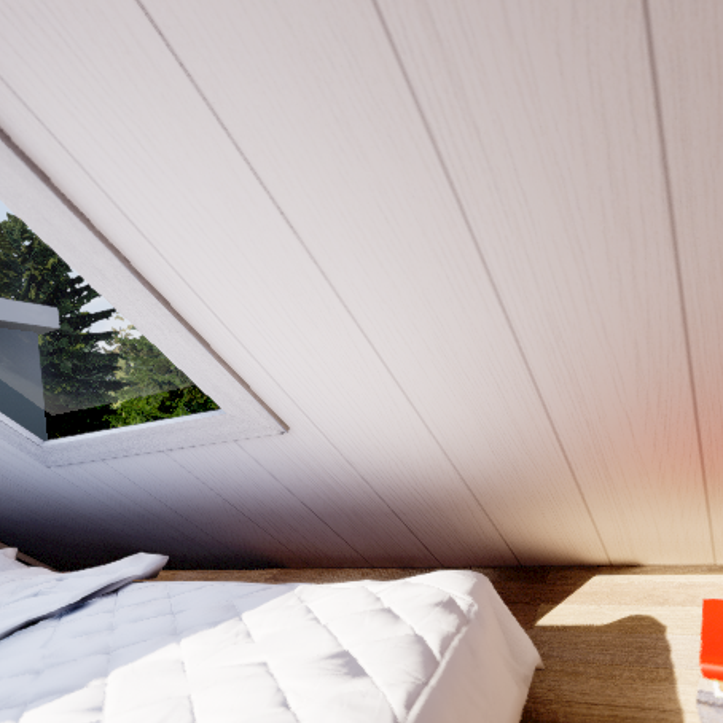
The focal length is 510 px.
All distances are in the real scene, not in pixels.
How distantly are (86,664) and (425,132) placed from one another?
2.94ft

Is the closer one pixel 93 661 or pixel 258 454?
pixel 93 661

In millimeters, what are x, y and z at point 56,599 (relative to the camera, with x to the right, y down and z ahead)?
(-623, 482, 1119)

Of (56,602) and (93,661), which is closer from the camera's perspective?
(93,661)

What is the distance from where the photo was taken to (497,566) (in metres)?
1.51

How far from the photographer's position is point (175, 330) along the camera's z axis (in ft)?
3.05

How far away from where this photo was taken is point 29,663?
86 cm

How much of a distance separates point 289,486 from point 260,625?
533 millimetres

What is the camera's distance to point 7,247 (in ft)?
120

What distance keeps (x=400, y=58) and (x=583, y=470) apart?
0.87 meters

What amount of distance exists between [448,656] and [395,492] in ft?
1.91

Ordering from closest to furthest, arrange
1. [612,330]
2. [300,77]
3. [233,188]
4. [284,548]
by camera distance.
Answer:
1. [300,77]
2. [233,188]
3. [612,330]
4. [284,548]

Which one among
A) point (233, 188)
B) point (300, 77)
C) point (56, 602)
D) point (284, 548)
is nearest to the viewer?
point (300, 77)

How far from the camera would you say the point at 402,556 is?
1587mm

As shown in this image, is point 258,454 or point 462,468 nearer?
point 462,468

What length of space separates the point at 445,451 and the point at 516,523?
0.35 metres

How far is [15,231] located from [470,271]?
45.6 meters

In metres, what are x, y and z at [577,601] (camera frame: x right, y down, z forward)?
(0.51, 0.56, 1.23)

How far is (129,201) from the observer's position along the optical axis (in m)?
0.74

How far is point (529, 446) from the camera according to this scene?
103 centimetres

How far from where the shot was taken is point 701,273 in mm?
652

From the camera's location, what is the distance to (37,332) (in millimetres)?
2499

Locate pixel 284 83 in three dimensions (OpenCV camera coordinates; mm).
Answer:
(-88, -322, 565)
